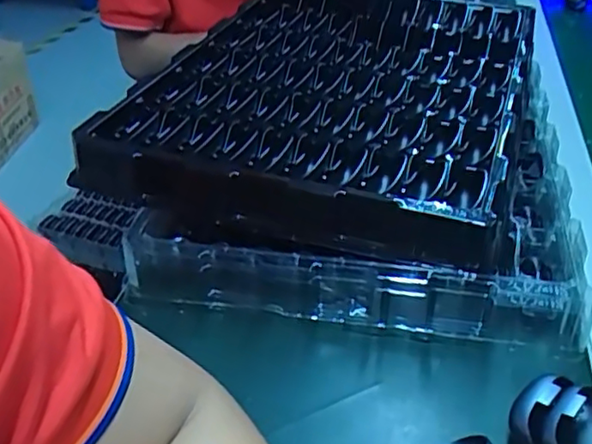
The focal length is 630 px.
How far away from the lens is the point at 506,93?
572 millimetres

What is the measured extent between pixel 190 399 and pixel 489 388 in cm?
20.7

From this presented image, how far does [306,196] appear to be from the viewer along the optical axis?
17.68 inches

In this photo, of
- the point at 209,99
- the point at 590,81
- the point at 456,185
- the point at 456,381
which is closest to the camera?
the point at 456,381

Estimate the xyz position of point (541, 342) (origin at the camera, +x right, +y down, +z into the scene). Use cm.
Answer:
(16.9, 8.3, 43.1)

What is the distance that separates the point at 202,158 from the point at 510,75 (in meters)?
0.31

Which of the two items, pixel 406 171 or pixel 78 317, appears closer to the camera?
pixel 78 317

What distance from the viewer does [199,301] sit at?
1.544 feet

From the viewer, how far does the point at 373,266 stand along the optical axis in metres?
0.44

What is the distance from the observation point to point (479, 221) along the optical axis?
1.350 feet

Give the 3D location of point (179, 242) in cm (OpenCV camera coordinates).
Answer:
(-8.7, 1.5, 47.8)

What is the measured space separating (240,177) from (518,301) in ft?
0.69

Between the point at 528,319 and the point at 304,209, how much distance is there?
17.5 centimetres

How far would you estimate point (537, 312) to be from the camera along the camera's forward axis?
1.411 ft

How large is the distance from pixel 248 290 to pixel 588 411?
23.5 cm

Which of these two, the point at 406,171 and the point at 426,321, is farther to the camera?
the point at 406,171

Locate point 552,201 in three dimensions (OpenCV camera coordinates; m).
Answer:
(0.218, -0.017, 0.531)

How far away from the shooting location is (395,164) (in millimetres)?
514

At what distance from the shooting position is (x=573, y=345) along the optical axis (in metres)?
0.43

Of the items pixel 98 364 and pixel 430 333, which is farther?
pixel 430 333

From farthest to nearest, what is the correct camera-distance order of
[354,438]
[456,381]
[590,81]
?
[590,81]
[456,381]
[354,438]

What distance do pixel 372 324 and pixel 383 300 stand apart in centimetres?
2.0

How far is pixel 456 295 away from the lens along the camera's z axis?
17.11 inches
